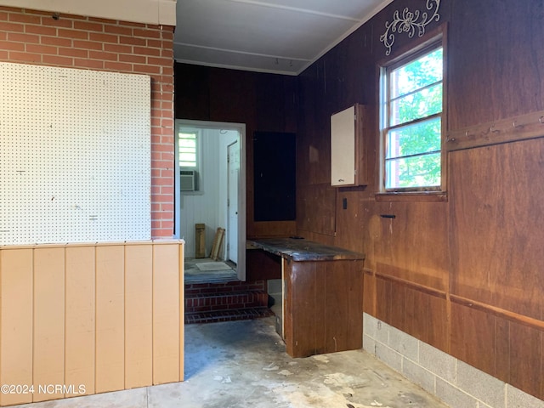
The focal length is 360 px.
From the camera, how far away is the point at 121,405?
2.32 meters

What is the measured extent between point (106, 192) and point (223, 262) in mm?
3676

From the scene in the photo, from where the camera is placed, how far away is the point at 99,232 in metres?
2.58

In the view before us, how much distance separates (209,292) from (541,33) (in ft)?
12.8

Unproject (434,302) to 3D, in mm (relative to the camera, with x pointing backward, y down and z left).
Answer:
(-2465, 669, -1109)

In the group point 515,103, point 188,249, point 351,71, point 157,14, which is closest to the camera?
point 515,103

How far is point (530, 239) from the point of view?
185 centimetres

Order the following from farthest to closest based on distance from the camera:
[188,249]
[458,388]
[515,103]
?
[188,249], [458,388], [515,103]

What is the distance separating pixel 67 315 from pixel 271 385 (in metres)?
1.48

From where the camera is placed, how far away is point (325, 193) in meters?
4.02

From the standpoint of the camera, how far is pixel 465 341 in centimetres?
223

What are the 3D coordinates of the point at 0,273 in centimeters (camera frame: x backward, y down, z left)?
(-232, 45, 174)

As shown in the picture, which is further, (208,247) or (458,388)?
(208,247)

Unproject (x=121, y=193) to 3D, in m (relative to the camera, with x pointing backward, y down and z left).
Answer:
(-2.62, -0.08, 1.09)

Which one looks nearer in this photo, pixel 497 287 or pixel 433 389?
pixel 497 287

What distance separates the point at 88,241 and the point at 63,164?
0.57m

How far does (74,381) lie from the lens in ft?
7.98

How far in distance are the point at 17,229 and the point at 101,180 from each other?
2.02 ft

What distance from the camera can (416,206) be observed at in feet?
8.61

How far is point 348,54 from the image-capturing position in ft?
11.6

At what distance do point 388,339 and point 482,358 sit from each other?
88 centimetres

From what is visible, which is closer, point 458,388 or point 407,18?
point 458,388

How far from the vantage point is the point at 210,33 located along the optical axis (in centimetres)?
362
